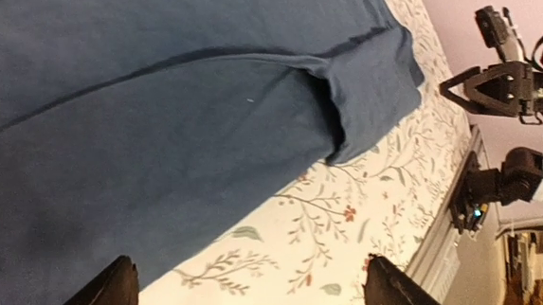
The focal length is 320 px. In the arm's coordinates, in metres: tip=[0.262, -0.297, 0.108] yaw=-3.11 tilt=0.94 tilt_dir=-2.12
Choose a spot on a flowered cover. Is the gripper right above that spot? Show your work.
Flowered cover: pixel (281, 278)
Where the gripper would land: (147, 241)
Gap right in the image ≈ 0.106 m
Gap up in the image ≈ -0.034 m
Image right, in the arm's axes = (cos(yaw), sin(yaw)) = (cos(-3.11), sin(-3.11)) = (-1.000, -0.032)
Image up, in the arm's axes = (-sin(yaw), cos(yaw)) = (0.032, -1.000)
Move = gap right * image right + gap up * image up = 0.106 * (-1.000, -0.032) + (-0.034) * (0.032, -1.000) = (-0.107, 0.031) m
Target = tip + move = (0.262, -0.297) + (-0.107, 0.031) = (0.155, -0.266) m
Length of the move = sqrt((-0.107)^2 + 0.031^2) = 0.111 m
Lined up (within 0.02 m)? 0.111 >= 0.02, so no
